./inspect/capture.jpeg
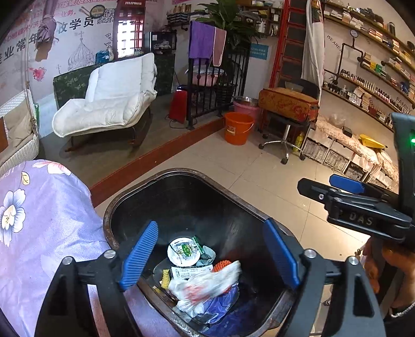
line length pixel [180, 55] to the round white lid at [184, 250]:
2.77 m
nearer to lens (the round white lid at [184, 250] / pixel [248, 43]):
the round white lid at [184, 250]
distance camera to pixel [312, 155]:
1.50 m
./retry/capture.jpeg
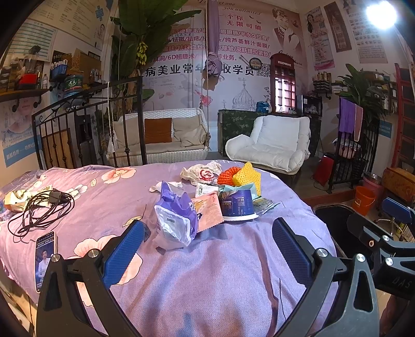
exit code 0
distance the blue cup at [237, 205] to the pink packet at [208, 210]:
0.06 m
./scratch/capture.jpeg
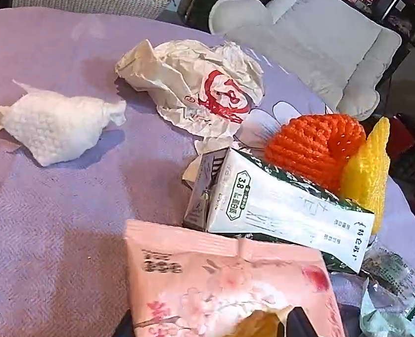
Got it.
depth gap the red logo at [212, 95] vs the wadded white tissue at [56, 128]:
0.08 m
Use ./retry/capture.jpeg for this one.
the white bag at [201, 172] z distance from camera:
0.50 m
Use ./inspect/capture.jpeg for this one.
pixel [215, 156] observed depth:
1.42 m
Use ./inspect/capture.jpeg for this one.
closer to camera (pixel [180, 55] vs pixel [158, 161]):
pixel [158, 161]
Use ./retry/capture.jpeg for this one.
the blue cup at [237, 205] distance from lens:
0.31 m
